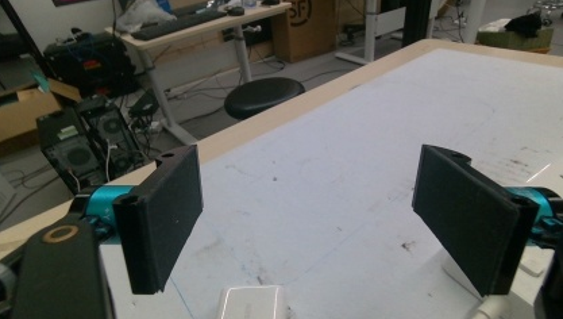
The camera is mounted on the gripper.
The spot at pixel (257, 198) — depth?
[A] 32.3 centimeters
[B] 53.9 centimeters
A
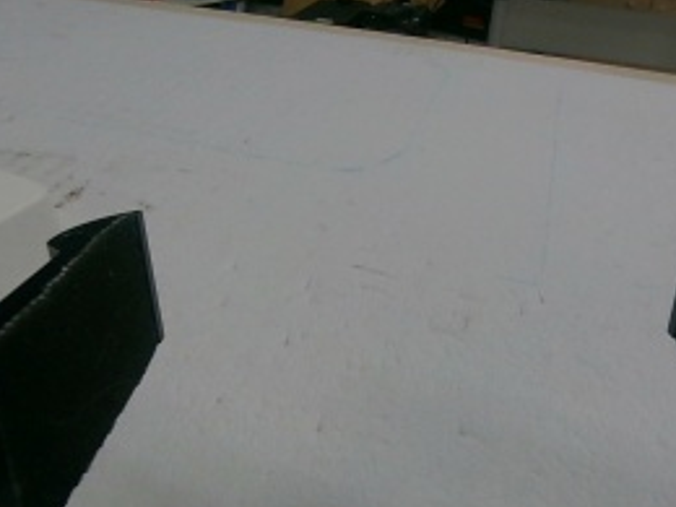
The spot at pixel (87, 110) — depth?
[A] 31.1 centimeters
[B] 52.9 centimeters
A
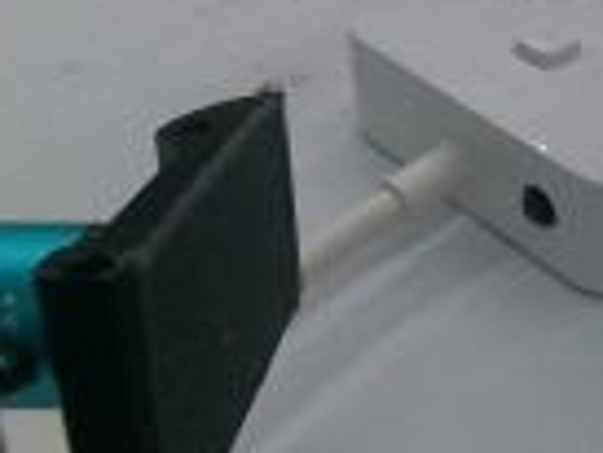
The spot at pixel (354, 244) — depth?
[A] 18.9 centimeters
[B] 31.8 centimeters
A
